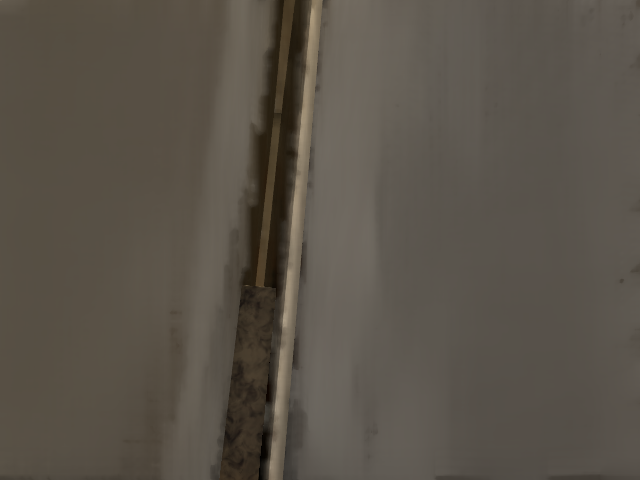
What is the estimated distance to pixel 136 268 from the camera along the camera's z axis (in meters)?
0.129

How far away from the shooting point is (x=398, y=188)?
0.187 meters

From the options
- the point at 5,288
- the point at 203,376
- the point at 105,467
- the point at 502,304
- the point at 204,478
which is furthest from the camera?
the point at 204,478

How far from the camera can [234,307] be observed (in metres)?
0.712

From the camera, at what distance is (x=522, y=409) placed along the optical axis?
87mm

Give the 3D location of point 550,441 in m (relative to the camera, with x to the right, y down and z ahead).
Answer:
(0.046, 0.040, 0.078)

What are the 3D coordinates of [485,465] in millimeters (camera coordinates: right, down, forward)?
(41, 56, 98)

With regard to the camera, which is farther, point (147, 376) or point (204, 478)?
point (204, 478)

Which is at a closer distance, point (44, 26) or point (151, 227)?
point (44, 26)

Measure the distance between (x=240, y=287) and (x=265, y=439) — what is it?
304 mm

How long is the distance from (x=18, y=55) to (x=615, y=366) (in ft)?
0.354

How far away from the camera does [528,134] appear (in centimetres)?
9.5

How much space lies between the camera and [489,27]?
0.119m

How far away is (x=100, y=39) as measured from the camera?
0.287ft

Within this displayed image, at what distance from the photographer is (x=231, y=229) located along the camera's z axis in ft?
1.563

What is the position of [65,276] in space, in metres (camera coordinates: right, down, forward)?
(-0.053, 0.008, 0.083)

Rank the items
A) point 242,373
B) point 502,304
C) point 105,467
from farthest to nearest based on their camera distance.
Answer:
point 242,373, point 105,467, point 502,304

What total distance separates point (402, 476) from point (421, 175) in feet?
0.378

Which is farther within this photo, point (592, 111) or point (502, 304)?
point (502, 304)

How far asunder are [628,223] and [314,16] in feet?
2.527

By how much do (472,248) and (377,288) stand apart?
0.092 metres

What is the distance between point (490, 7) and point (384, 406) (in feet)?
0.510

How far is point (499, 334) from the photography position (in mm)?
98
